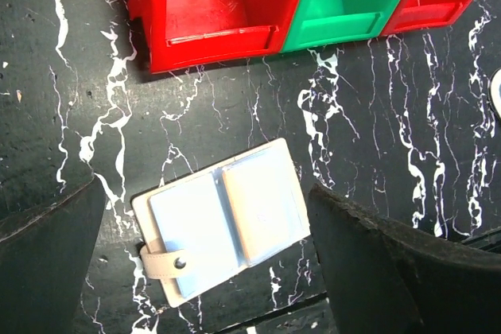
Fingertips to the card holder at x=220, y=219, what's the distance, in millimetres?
166 millimetres

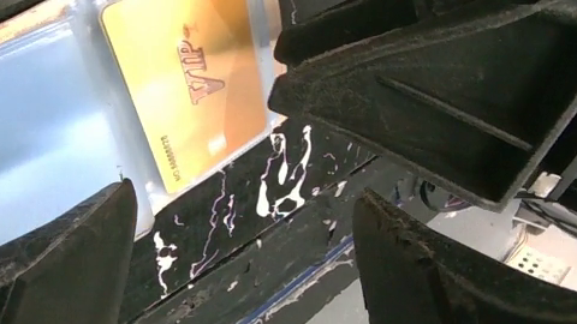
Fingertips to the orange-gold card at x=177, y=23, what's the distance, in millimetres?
63 millimetres

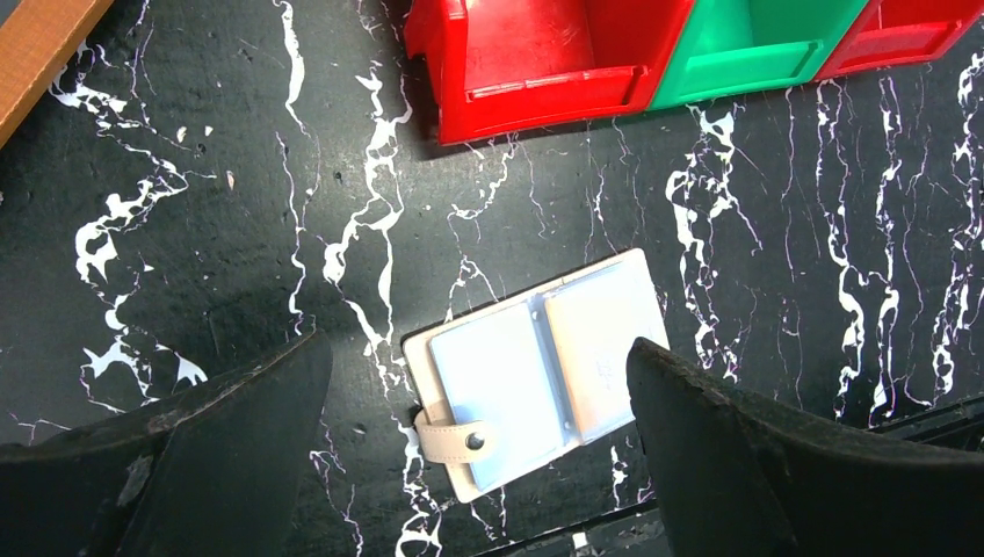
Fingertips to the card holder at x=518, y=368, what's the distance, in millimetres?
142 millimetres

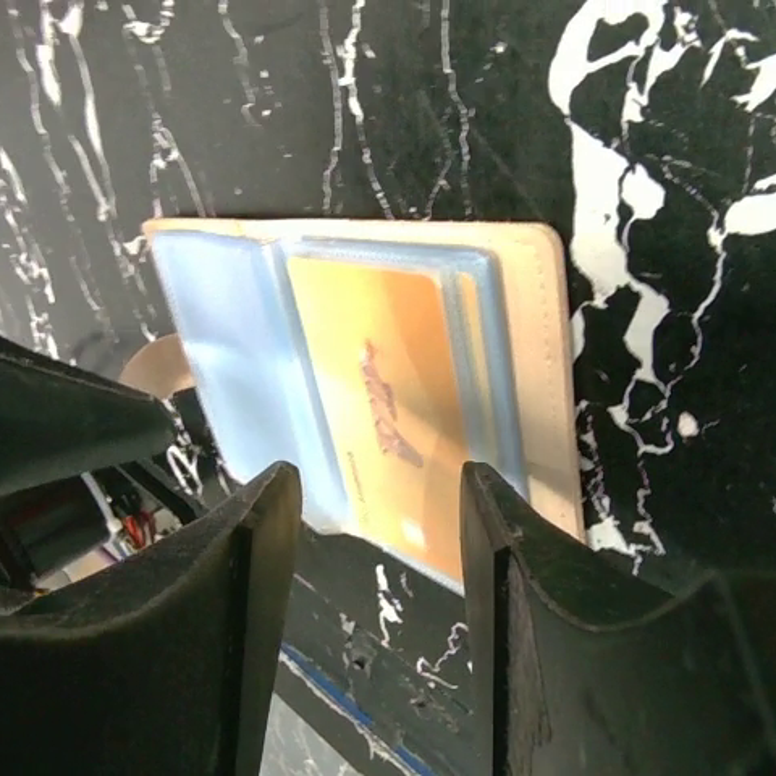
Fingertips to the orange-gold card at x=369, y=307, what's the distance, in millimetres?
41 millimetres

